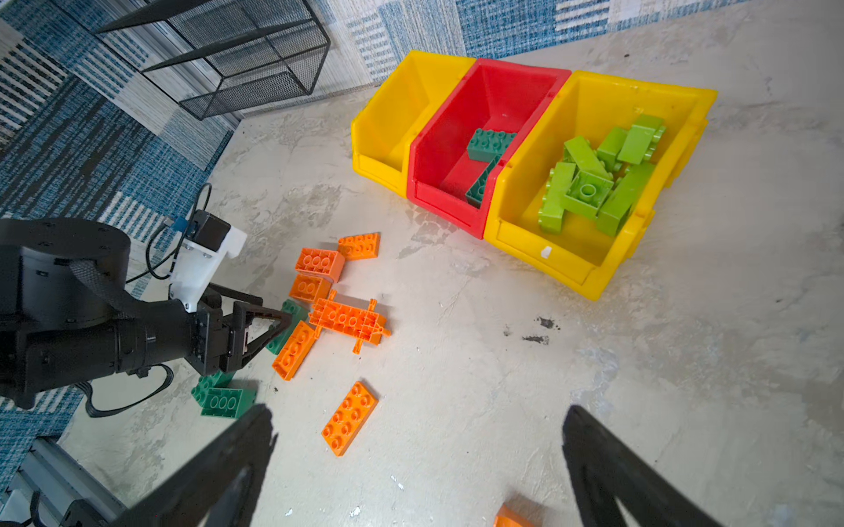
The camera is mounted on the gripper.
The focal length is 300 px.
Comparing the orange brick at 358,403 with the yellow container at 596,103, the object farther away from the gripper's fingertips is the yellow container.
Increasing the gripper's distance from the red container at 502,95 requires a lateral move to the left.
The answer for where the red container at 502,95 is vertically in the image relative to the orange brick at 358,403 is up.
